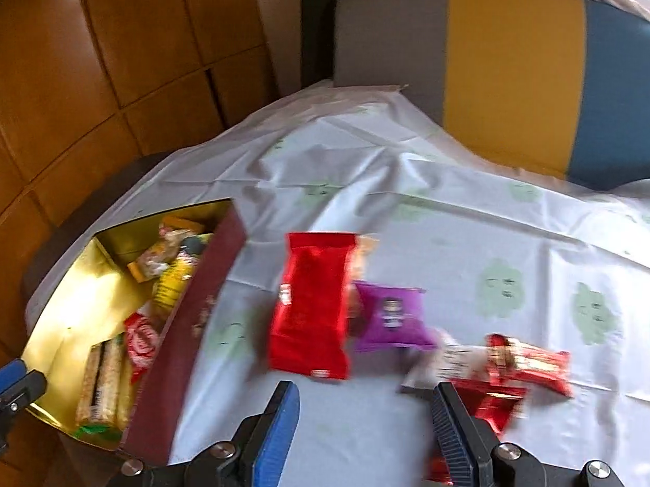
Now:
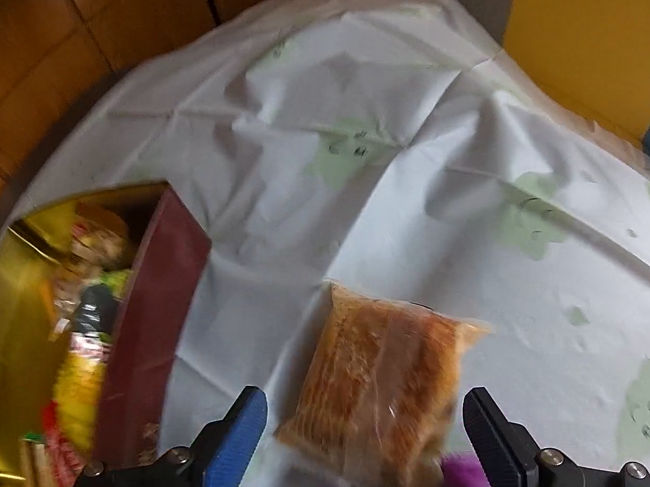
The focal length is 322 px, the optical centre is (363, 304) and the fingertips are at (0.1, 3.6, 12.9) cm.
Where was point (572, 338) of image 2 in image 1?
[435, 250]
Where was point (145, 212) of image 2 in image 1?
[214, 218]
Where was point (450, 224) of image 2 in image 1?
[367, 216]
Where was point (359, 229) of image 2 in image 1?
[318, 224]
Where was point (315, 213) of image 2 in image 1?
[301, 219]
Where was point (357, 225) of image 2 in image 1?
[317, 222]
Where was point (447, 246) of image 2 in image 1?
[364, 225]
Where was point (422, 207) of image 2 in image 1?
[353, 211]
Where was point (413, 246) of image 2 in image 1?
[347, 228]
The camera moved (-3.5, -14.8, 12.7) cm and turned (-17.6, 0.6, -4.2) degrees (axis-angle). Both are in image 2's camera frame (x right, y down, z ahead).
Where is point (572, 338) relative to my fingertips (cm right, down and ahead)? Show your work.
Same point in image 1: (435, 250)
Lens distortion: significant, but it mostly cancels in the depth
With the camera's turn undone = (435, 250) rotated by (17.6, -0.6, 4.2) degrees = (447, 146)
Parallax in y = 146 - 338 = -192 px
Pixels from centre = 146 - 304 = -158 px
Depth = (focal length · move down - pixels from centre · move ahead) / parallax = (322 · (-14.8) - (-158) · 12.7) / (-192) = (-4765.6 - (-2006.6)) / (-192) = -2759 / (-192) = 14.4 cm
Right of the camera ≈ 11.1 cm
Down from the camera ≈ 1.8 cm
Offset = (right, down, depth) - fingertips = (11.1, 1.8, 14.4) - (0.1, 3.6, 12.9) = (11.0, -1.8, 1.5) cm
Between the fingers? no
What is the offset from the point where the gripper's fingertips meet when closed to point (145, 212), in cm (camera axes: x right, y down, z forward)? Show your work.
Same point in image 1: (214, 218)
Lens distortion: significant, but it mostly cancels in the depth
With the camera's turn undone = (214, 218) rotated by (17.6, -0.6, 4.2) degrees = (198, 84)
Parallax in y = 84 - 212 = -128 px
Pixels from centre = 84 - 304 = -220 px
Depth = (focal length · move down - pixels from centre · move ahead) / parallax = (322 · (-14.8) - (-220) · 12.7) / (-128) = (-4765.6 - (-2794)) / (-128) = -1971.6 / (-128) = 15.4 cm
Right of the camera ≈ -13.1 cm
Down from the camera ≈ -5.6 cm
Offset = (right, down, depth) - fingertips = (-13.1, -5.6, 15.4) - (0.1, 3.6, 12.9) = (-13.2, -9.2, 2.5) cm
Between the fingers? no
